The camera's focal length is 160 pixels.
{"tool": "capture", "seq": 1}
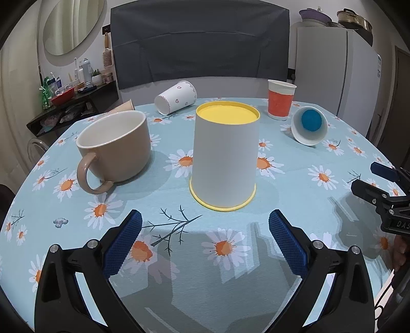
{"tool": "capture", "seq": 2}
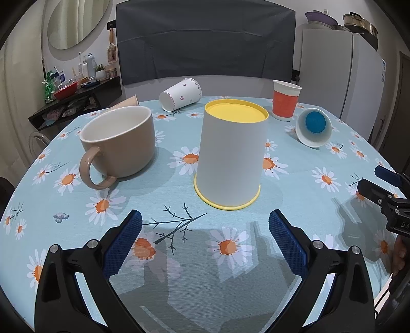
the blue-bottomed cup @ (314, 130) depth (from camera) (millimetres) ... 294
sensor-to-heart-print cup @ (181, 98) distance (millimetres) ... 341
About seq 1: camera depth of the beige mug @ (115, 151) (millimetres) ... 144
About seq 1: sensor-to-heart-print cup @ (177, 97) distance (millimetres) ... 343
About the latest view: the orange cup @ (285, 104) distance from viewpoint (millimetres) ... 307
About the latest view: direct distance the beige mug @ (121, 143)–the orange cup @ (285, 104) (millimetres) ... 337
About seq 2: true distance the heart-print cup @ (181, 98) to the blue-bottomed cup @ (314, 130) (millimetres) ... 320
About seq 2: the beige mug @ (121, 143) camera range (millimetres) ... 141
